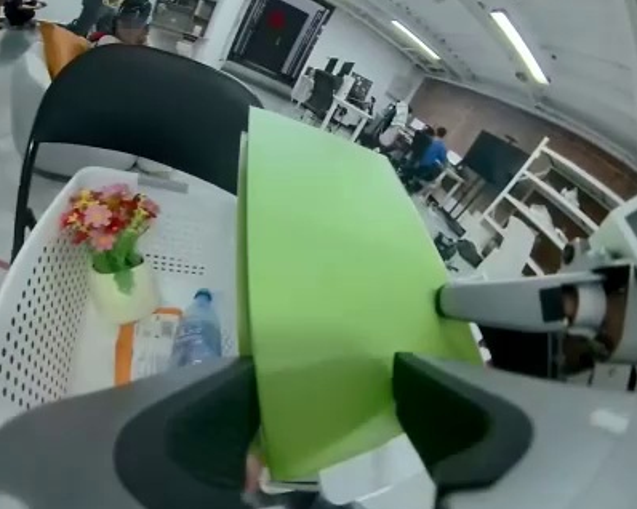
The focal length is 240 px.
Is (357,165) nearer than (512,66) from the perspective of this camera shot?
Yes

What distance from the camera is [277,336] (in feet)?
0.299

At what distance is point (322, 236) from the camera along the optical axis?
0.378 feet

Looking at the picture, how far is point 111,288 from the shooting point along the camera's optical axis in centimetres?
27.0

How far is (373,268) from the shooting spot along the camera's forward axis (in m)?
0.120

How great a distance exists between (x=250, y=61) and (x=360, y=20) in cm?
294.0

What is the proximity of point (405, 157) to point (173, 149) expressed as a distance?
3.955 m

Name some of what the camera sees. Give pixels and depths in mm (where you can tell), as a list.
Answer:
- water bottle (196, 327)
- green box (325, 292): 106 mm
- basket (29, 308)

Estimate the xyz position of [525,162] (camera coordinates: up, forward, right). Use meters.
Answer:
(1.331, 2.766, 3.106)

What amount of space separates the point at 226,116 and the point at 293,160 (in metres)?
0.324

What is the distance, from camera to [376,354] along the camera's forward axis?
0.104 m

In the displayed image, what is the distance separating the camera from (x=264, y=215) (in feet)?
0.354

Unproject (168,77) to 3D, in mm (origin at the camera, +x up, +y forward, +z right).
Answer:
(283, 298, -247)

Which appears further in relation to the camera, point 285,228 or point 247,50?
point 247,50

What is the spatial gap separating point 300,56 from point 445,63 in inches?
136.96

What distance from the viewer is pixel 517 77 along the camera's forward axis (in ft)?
7.277

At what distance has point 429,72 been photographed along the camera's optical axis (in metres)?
4.796

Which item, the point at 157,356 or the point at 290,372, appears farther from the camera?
the point at 157,356
